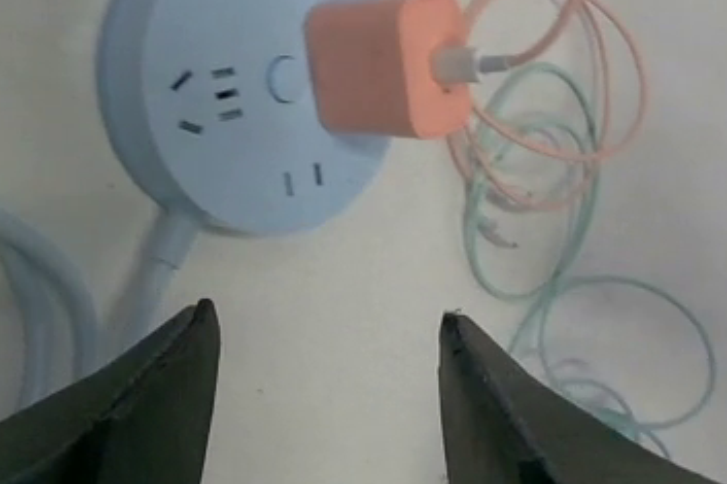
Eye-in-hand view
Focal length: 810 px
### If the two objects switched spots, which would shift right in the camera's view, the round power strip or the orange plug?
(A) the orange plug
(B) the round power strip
B

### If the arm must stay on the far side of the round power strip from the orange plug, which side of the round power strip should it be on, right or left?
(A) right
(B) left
B

